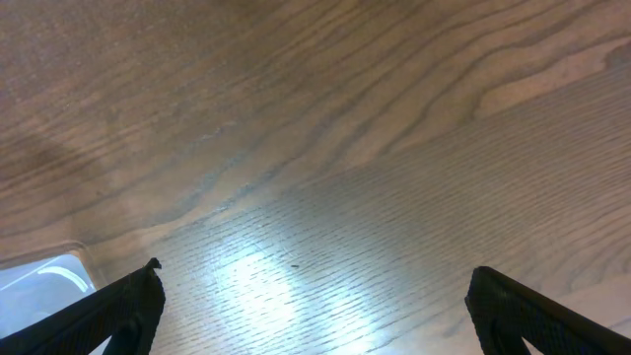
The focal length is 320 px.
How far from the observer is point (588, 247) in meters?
0.27

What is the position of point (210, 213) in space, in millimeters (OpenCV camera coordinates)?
(-79, 29, 247)

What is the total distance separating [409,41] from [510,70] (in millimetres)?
79

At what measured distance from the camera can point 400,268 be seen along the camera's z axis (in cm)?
26.6

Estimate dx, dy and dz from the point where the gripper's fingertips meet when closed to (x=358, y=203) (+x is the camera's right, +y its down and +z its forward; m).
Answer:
(0.036, -0.013, 0.156)

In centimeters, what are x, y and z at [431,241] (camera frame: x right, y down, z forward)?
(9.7, 5.3, 26.2)

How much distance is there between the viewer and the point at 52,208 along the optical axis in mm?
240

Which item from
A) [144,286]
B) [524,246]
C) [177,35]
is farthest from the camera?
[524,246]

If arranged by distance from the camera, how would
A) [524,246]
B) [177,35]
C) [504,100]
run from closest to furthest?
[177,35]
[504,100]
[524,246]

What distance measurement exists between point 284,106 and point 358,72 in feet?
0.19

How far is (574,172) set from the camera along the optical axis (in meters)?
0.25

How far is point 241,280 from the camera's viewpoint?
0.859ft

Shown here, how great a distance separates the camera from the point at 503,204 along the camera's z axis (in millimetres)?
257

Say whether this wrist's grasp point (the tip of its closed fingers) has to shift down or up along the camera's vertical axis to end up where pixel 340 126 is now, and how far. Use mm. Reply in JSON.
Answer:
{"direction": "up", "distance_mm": 71}

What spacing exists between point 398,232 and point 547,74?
0.530 ft

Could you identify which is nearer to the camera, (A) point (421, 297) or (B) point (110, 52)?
(B) point (110, 52)

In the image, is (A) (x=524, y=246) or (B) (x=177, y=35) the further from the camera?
(A) (x=524, y=246)

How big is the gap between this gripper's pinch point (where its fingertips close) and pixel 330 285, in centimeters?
18.2

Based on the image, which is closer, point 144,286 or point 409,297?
point 144,286

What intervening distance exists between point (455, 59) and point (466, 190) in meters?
0.10

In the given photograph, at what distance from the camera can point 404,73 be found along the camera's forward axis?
0.23 meters

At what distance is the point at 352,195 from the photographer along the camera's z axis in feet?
0.82

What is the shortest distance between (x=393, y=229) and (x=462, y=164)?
74mm

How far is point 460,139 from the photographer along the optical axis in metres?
0.24

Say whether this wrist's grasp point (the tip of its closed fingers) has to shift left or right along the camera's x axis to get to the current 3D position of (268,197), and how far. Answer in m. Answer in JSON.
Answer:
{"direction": "left", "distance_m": 0.034}

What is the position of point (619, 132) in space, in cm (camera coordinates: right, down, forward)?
(24.0, -3.4, 24.8)

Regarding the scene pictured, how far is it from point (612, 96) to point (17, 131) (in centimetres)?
44.0
